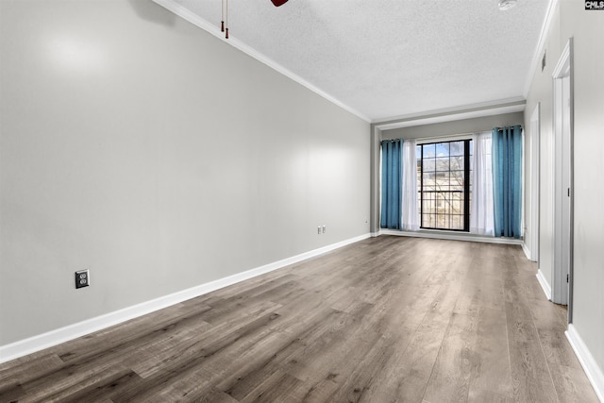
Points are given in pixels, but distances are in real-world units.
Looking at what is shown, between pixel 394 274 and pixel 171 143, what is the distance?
9.55ft

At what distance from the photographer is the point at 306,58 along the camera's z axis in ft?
12.3

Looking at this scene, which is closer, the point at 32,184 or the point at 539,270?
the point at 32,184

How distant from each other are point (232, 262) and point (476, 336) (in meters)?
2.35

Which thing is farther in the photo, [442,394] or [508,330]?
[508,330]

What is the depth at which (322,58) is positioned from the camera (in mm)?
3717

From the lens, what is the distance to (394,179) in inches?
270

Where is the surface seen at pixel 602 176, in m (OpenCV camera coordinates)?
(1.52, -0.12, 1.47)

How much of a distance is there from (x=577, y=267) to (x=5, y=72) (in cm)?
375

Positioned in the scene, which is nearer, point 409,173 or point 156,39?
point 156,39

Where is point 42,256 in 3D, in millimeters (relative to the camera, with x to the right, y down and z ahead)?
(-1703, 360, 1914)

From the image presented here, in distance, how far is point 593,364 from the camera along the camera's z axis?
1.54 meters

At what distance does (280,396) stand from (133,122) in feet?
7.39

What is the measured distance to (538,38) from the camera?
10.5 ft

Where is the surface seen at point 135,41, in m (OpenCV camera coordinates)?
(-1.37, -1.32, 2.39)

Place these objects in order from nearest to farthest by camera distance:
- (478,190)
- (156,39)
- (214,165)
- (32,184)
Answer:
(32,184) < (156,39) < (214,165) < (478,190)

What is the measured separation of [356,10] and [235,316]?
296cm

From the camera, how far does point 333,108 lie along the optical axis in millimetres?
5301

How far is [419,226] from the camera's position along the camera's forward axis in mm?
6770

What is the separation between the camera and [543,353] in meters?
1.81

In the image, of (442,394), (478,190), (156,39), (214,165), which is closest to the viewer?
(442,394)

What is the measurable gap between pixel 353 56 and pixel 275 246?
264 cm

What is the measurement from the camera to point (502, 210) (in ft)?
18.8
